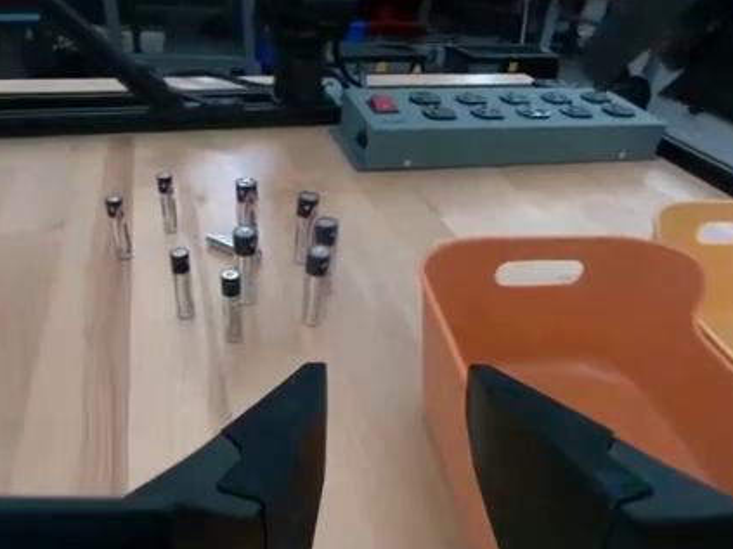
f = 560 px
[request] Which is more close to camera, the point at (591, 300) or the point at (224, 439)?
A) the point at (591, 300)
B) the point at (224, 439)
[reply] B
[request] Is the point at (711, 295) less than 0.8 m away from where the picture was taken?
A) Yes
B) No
[reply] A
[request] Quick one: depth of the point at (548, 23)?
A) 2.972 m
B) 1.736 m
[reply] A
[request] Guess how far the point at (449, 430) is from the lens.
A) 0.417 m
B) 0.228 m
[reply] B
